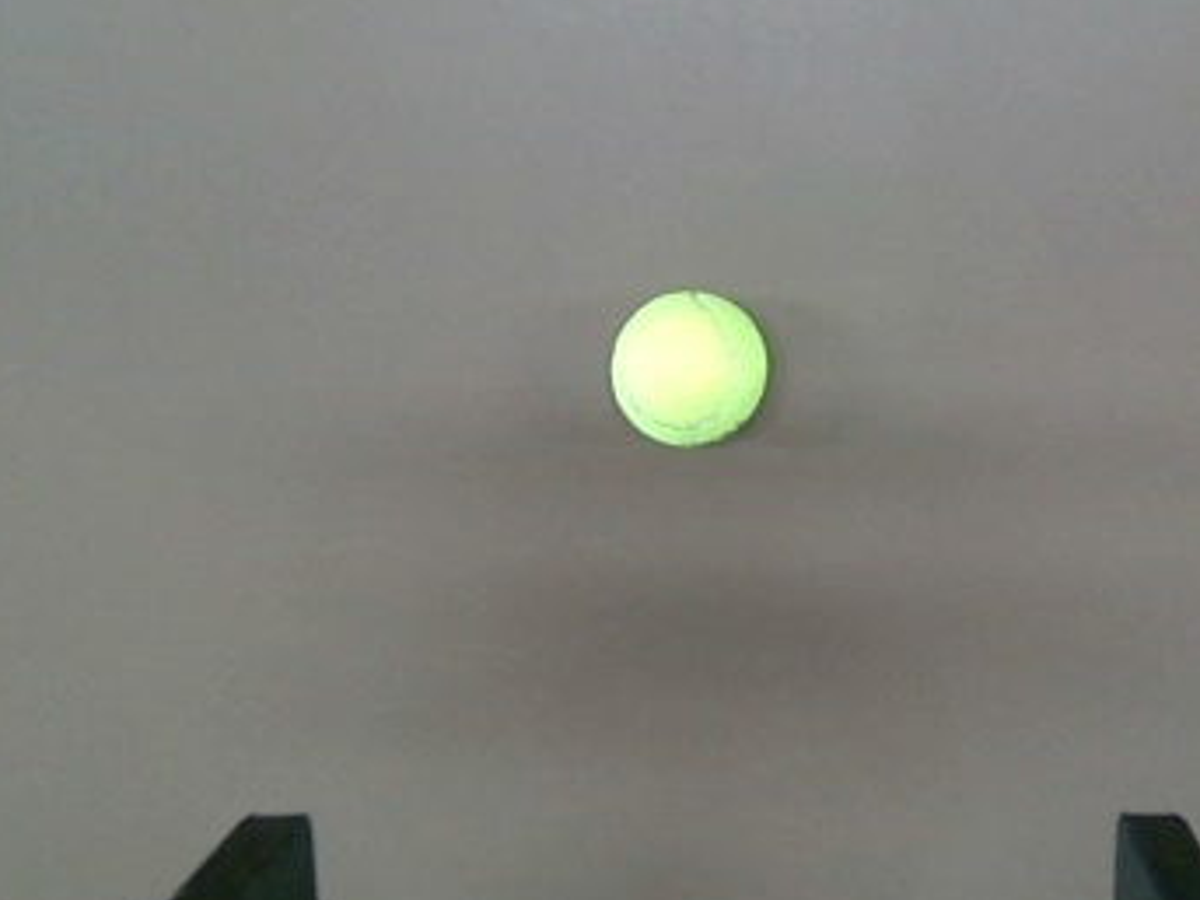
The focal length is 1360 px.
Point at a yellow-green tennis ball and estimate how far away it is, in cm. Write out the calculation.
Position in the image: (690, 369)
Edges: (689, 292), (689, 446)
Size in the image = 446 − 292 = 154 px
Physical size ≈ 6.5 cm
Distance = focal length × physical size / size in the image = 1360 × 6.5 / 154 = 57.4 cm
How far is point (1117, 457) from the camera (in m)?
0.62
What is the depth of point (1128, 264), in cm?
60.6
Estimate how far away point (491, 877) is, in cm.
65.4
